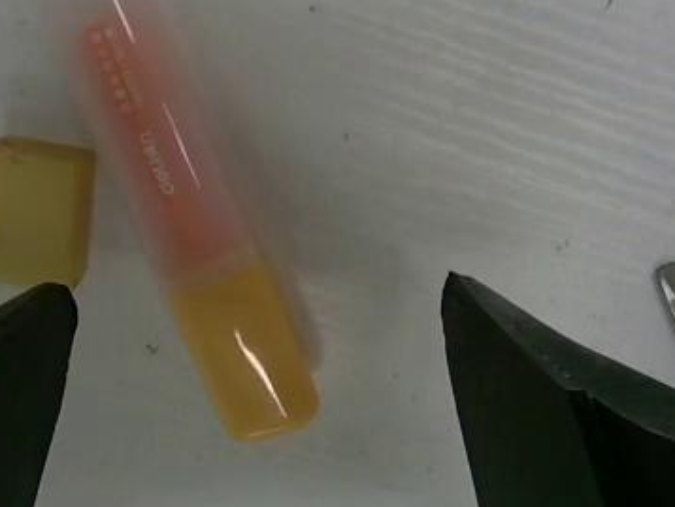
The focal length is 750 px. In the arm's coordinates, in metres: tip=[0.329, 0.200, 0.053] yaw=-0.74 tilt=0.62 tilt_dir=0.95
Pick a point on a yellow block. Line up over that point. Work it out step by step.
Yellow block: at (38, 183)
Going straight down, the gripper lands at: (264, 270)
Error right in the image ~ -0.049 m
Error up in the image ~ 0.019 m
Image right, in the arm's axes = (cos(yaw), sin(yaw)) = (cos(-0.74), sin(-0.74)) = (0.738, -0.674)
Image up, in the arm's axes = (-sin(yaw), cos(yaw)) = (0.674, 0.738)
Move = error right * image right + error up * image up = -0.049 * (0.738, -0.674) + 0.019 * (0.674, 0.738) = (-0.023, 0.047) m
Goal = tip + move = (0.329, 0.200) + (-0.023, 0.047) = (0.306, 0.247) m
Distance to move = sqrt((-0.023)**2 + 0.047**2) = 0.052 m
Already lined up (within 0.02 m)? 0.052 >= 0.02, so no
